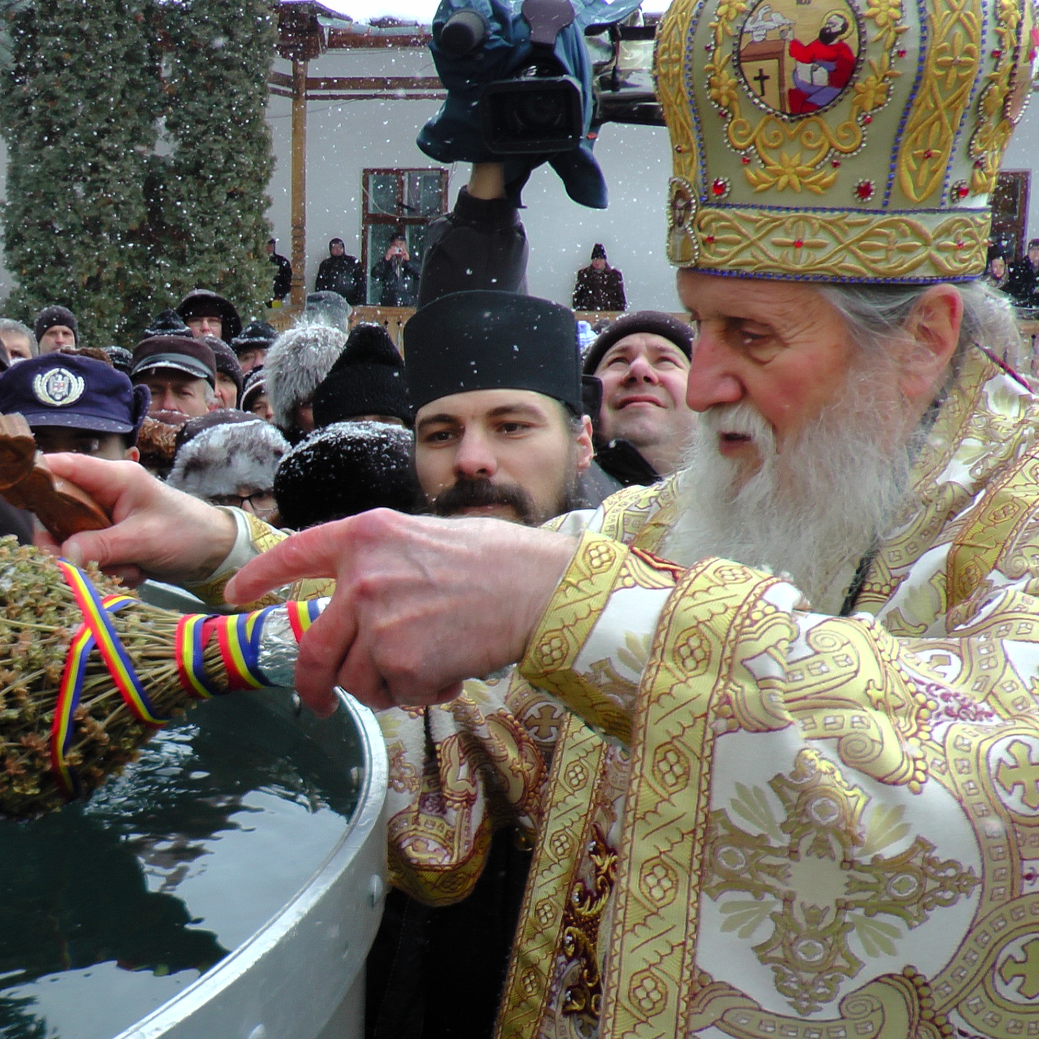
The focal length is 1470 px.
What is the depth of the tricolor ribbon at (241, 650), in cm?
83.5
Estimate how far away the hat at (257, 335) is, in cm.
630.0
